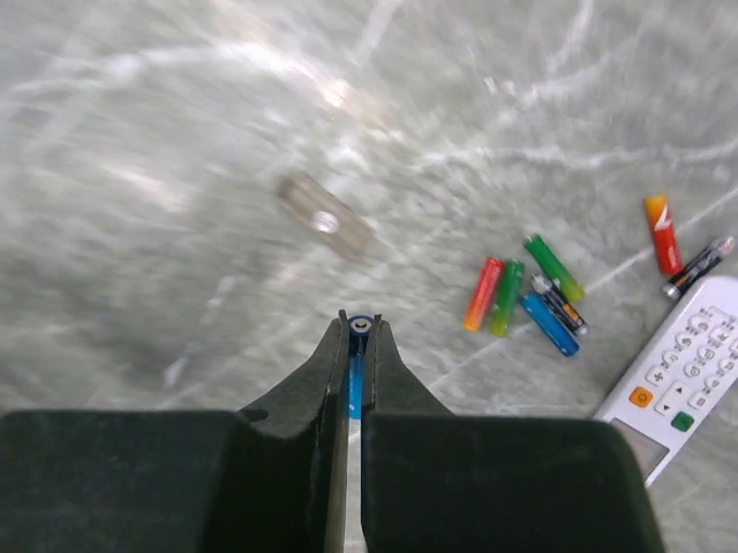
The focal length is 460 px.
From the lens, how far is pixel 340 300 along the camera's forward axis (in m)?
0.269

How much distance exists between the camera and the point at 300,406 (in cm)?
7.9

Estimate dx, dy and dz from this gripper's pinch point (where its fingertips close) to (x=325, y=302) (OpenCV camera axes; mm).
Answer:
(-25, -1, 121)

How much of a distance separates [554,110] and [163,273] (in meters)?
0.245

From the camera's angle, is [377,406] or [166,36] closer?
[377,406]

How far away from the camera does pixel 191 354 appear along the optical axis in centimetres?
28.3

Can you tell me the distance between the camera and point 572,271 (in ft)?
0.836

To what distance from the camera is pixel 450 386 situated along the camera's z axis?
272 millimetres

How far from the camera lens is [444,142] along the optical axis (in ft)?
0.818

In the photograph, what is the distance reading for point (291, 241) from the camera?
26.6 cm

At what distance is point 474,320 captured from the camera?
0.837 feet

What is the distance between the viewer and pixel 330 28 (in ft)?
0.802

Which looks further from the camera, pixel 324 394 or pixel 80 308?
pixel 80 308

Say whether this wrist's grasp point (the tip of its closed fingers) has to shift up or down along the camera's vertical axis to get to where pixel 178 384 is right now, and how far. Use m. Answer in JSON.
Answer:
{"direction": "down", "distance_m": 0.052}

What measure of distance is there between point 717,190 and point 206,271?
29.1 centimetres

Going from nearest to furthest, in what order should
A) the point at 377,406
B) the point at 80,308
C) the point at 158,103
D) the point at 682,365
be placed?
the point at 377,406, the point at 682,365, the point at 158,103, the point at 80,308

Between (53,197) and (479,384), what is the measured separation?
11.11 inches

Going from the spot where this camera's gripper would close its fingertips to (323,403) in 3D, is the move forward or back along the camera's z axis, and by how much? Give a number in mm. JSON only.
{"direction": "back", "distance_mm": 69}

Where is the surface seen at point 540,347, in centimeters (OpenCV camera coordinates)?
(9.5, 4.3, 26.4)

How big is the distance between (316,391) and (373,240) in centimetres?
18.0

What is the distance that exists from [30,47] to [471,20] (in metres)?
0.251

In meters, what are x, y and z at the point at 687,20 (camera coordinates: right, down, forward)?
(0.159, -0.130, 0.229)

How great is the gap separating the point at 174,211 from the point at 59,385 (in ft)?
0.474

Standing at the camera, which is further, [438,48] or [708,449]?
[708,449]

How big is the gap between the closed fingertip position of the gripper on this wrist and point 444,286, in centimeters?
12.2

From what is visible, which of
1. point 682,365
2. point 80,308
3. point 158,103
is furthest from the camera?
point 80,308

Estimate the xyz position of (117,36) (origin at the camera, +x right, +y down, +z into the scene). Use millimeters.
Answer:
(-148, -135, 255)
